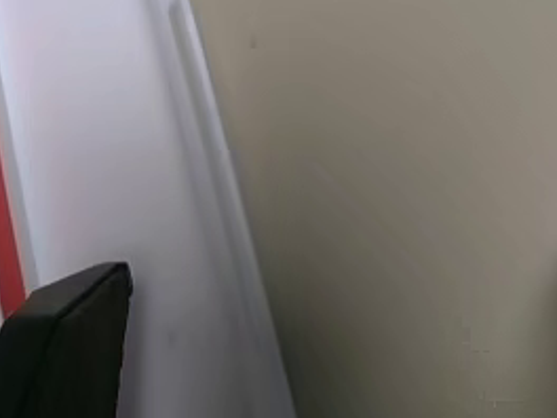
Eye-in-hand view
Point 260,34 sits 14.1 centimetres from the camera.
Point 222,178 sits 13.7 centimetres from the camera.
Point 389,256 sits 12.8 centimetres from the camera.
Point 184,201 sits 13.8 centimetres from the camera.
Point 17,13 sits 15.3 centimetres from the camera.
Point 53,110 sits 14.6 centimetres from the camera.
